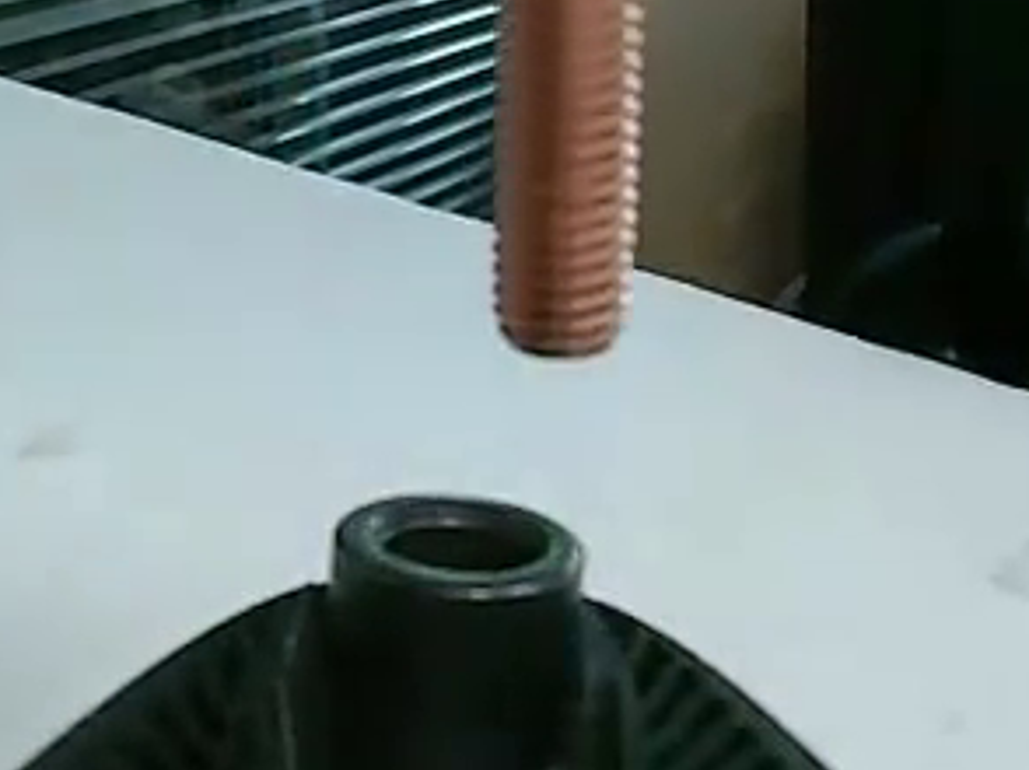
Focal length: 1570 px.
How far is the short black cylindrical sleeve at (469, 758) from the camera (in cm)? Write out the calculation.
Real size ≈ 1.6 cm
Endpoints: (331, 746), (547, 766)
Apparent size = √((547 - 331)² + (766 - 746)²) = 217 px
Distance = focal length × real size / apparent size = 1570 × 1.6 / 217 = 11.6 cm
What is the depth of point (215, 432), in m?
0.425
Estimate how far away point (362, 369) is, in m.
0.460
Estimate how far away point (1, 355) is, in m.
0.460
